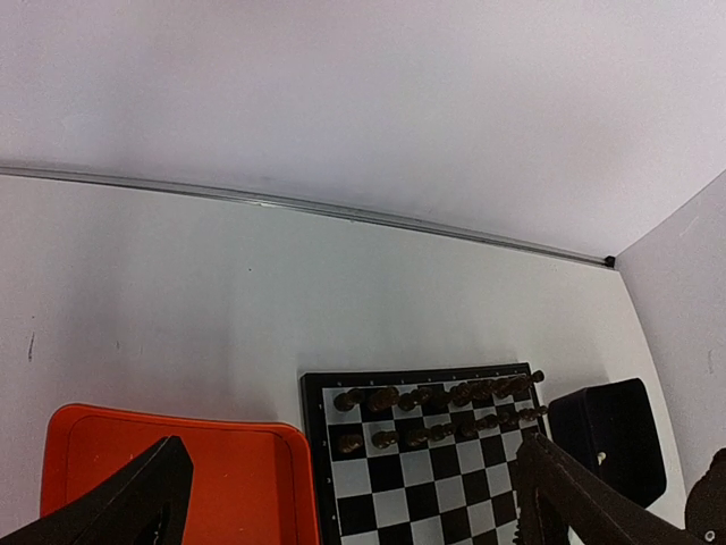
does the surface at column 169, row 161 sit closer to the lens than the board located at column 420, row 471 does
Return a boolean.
false
